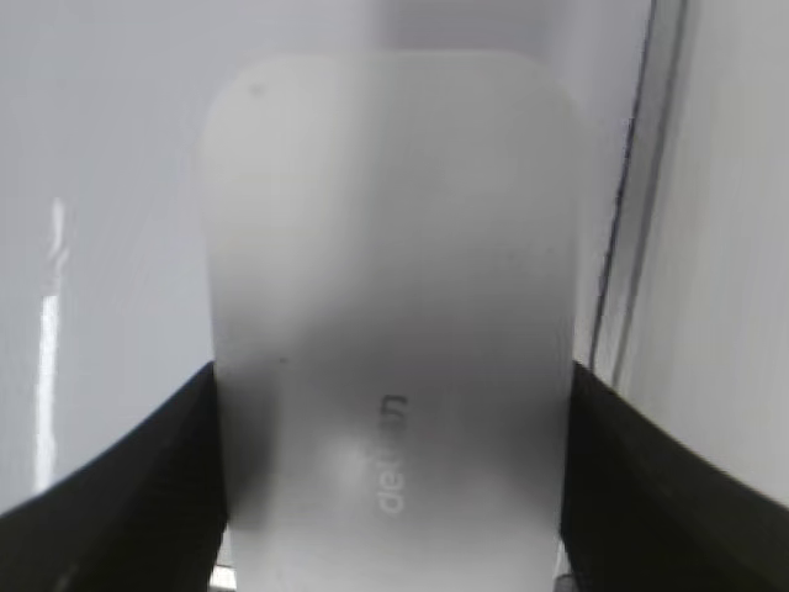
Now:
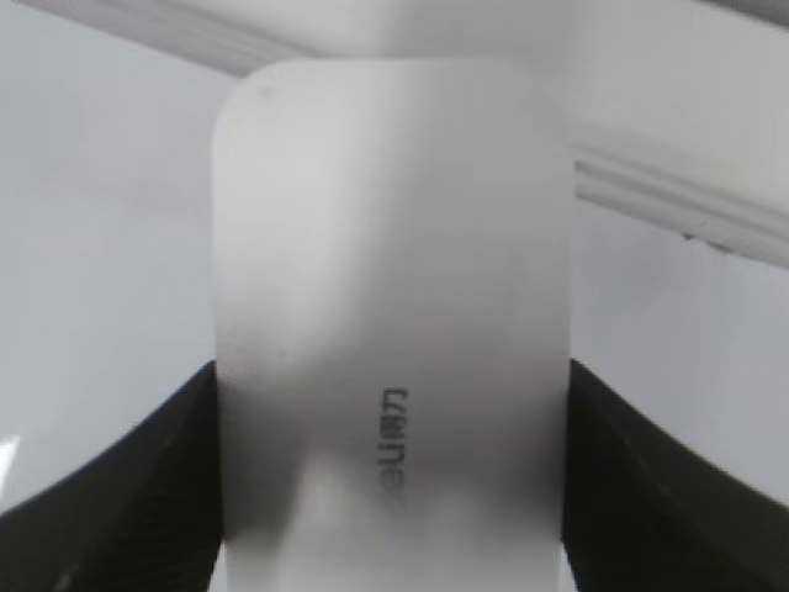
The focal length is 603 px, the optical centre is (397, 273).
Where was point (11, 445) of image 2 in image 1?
out of view
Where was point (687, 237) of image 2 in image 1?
out of view
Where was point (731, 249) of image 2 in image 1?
out of view
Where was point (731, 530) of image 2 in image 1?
on the gripper
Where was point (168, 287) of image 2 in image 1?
out of view
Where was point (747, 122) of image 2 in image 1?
out of view
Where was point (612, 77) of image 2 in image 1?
out of view
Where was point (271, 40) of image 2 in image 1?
out of view
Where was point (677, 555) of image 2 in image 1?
on the gripper
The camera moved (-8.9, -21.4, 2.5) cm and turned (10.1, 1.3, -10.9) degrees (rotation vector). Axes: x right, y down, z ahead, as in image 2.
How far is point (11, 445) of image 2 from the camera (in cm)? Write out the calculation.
Same point in image 1: out of view, so can't triangulate
Depth by eye ≈ 26.5 cm
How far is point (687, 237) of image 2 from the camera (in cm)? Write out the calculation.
Same point in image 1: out of view, so can't triangulate
Depth by eye ≈ 25.5 cm
